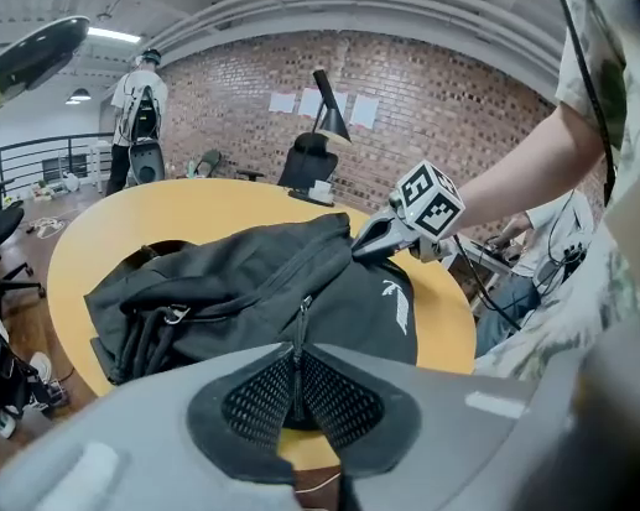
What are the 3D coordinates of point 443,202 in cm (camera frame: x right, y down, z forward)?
(16.7, -7.0, 22.7)

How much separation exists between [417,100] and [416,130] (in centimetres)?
28.8

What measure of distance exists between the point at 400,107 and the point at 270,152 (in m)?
1.435

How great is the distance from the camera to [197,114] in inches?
79.89

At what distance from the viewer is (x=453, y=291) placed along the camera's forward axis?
0.412 m

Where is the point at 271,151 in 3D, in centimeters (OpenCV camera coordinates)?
(-52.9, -120.3, 193.1)

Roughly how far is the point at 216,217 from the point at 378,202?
169.8 centimetres

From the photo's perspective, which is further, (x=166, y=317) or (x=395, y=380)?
(x=166, y=317)

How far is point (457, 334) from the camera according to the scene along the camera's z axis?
0.897ft

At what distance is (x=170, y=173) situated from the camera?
2.568 metres

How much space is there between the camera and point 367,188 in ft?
5.841

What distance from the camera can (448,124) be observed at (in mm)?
1330

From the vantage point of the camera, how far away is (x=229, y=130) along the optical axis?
198.6 cm

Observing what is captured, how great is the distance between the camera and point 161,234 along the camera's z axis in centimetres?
24.3

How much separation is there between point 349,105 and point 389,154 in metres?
0.610

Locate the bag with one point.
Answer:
(255,277)

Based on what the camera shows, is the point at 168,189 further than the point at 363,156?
No
